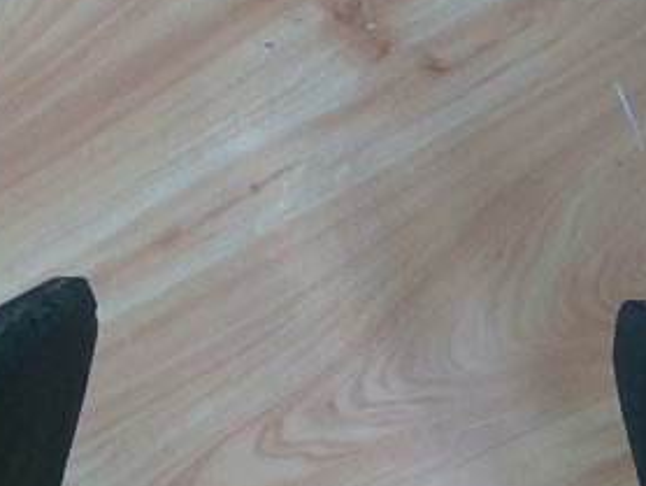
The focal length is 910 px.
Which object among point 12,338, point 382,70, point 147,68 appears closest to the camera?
point 12,338

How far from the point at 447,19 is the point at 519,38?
25mm

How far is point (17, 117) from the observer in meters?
0.353

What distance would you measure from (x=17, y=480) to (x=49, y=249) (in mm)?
239

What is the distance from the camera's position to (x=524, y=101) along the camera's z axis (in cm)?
29.7

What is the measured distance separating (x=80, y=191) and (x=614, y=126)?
0.195 meters

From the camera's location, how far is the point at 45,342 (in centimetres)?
13.0

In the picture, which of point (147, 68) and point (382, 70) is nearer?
point (382, 70)

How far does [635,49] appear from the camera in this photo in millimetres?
287

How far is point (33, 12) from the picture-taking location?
1.149ft

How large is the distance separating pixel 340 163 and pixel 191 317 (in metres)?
0.078

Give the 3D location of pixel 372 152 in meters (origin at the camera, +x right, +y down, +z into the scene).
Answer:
(0.017, -0.032, 0.313)

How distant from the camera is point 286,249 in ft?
1.058

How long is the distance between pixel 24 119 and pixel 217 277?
100 mm

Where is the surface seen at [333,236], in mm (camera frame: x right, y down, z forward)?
(4, -3, 317)

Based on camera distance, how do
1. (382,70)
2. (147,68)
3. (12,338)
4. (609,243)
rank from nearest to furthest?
1. (12,338)
2. (609,243)
3. (382,70)
4. (147,68)

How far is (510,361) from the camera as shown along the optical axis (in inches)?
11.84

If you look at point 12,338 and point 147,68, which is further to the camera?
point 147,68

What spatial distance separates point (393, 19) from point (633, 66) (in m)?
0.081

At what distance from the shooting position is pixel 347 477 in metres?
0.318

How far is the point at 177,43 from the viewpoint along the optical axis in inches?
13.11

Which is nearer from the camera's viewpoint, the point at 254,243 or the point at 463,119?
the point at 463,119

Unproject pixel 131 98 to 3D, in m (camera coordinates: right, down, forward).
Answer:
(-0.071, -0.054, 0.339)
